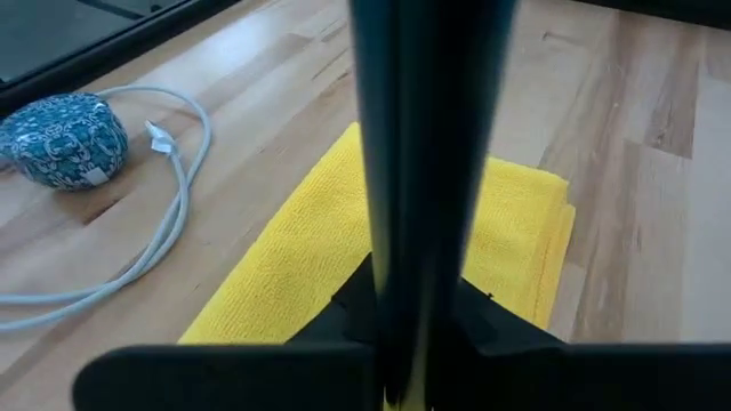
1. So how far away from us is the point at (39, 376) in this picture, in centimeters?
Roughly 17.0 cm
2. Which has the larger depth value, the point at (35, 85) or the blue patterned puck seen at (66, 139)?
The point at (35, 85)
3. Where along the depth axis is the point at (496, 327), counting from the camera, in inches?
Roughly 2.5 in
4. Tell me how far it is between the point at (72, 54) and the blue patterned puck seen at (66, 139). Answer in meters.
Roughly 0.159 m
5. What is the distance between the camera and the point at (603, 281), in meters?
Roughly 0.186 m
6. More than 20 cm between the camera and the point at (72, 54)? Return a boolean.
True
